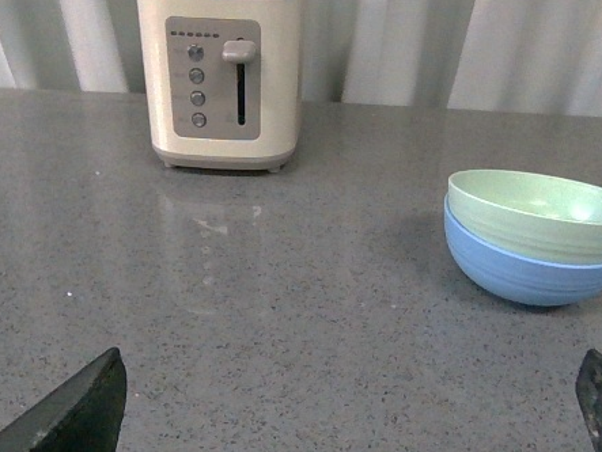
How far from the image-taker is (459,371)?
329 mm

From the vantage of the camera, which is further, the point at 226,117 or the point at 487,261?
the point at 226,117

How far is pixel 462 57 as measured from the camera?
0.777 metres

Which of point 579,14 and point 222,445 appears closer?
point 222,445

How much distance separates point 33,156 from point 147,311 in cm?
32.0

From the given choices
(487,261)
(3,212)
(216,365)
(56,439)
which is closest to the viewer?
(56,439)

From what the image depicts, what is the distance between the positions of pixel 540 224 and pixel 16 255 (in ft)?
1.243

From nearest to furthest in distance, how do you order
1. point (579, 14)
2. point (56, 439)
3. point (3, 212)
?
point (56, 439) < point (3, 212) < point (579, 14)

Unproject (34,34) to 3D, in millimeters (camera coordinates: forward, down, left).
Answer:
(792, -277, 386)

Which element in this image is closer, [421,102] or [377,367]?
[377,367]

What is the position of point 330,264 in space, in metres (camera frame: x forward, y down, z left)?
(0.428, 0.030, -0.024)

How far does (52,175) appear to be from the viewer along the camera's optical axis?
0.548 metres

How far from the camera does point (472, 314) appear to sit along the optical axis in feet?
1.239

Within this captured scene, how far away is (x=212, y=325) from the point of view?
1.171ft

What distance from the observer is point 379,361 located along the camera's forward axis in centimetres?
33.3

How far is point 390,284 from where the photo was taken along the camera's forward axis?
1.335 ft

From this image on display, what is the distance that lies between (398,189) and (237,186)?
0.163m

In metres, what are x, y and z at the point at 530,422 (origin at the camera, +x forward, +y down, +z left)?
(0.296, 0.110, -0.128)

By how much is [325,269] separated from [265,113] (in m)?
0.183

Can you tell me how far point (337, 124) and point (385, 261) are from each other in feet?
1.096

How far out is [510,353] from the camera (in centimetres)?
34.5

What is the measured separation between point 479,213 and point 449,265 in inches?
3.38

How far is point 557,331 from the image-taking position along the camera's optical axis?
0.366m
